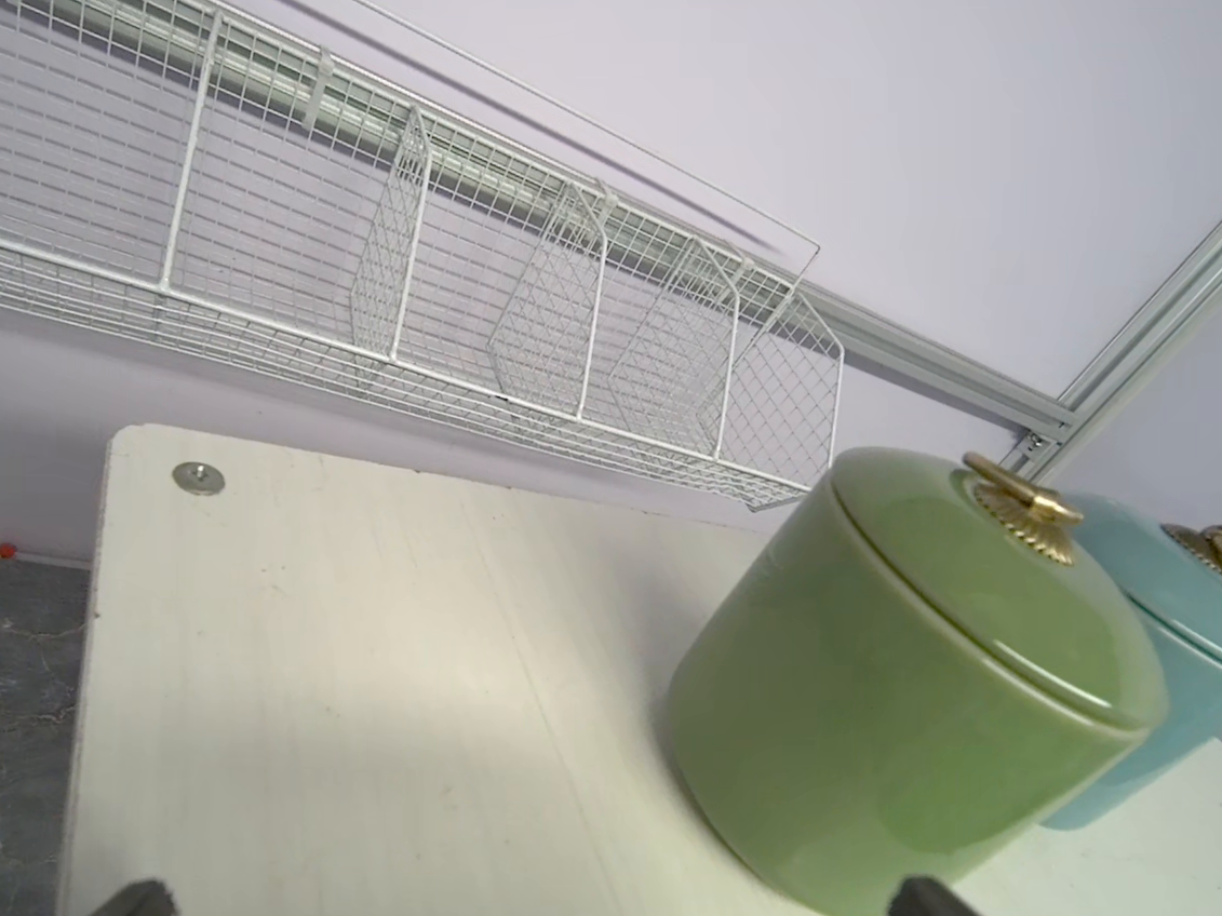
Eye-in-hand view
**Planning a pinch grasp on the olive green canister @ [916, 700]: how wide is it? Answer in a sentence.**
The physical width of the olive green canister @ [916, 700] comes out to 3.8 inches.

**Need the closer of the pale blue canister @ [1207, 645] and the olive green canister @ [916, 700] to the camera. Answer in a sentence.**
Weighing the pale blue canister @ [1207, 645] against the olive green canister @ [916, 700] for camera distance, the nearer is the olive green canister.

